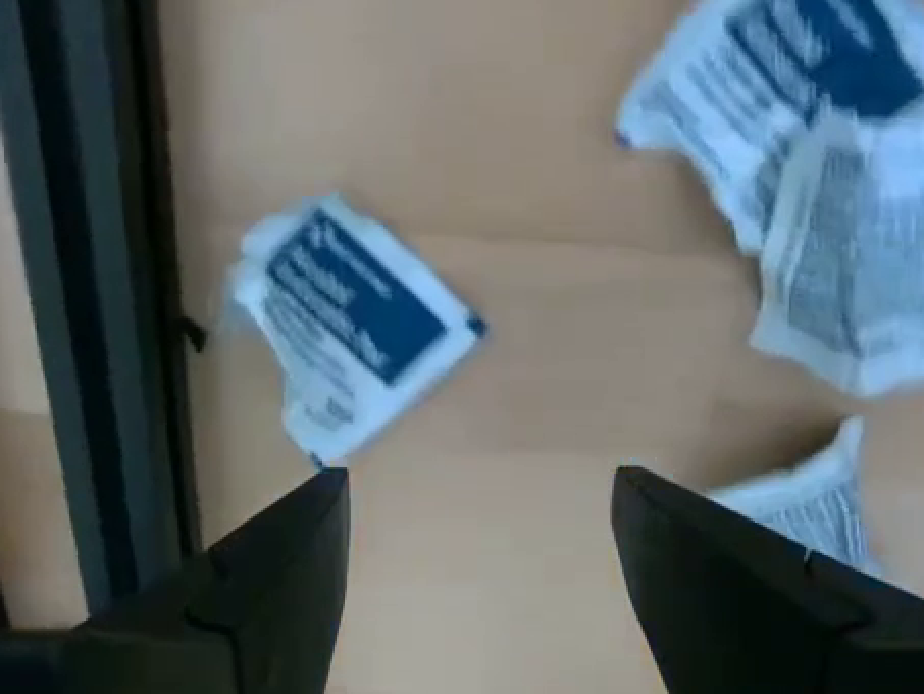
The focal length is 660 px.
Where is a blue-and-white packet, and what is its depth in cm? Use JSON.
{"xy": [353, 323], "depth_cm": 13.2}
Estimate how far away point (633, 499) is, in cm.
9.7
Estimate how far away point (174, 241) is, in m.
0.129
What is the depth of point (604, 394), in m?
0.139
